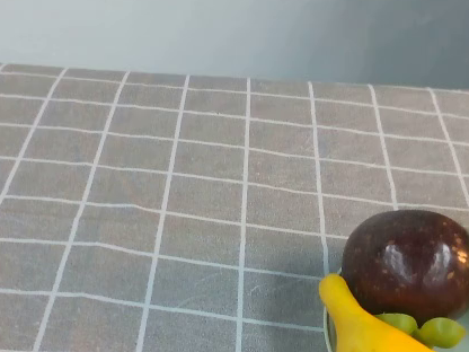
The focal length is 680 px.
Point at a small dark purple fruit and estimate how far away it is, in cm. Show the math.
Pixel: (412, 262)
Edge pixels: (400, 312), (425, 211)
Span in pixels = sqrt((425 - 400)**2 + (312 - 211)**2) = 104 px
Actual span ~ 5.0 cm
Distance = focal length * actual span / span in pixels = 680 * 5.0 / 104 = 32.7 cm
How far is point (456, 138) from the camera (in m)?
0.491
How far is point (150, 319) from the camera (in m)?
0.342
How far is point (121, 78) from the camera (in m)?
0.525
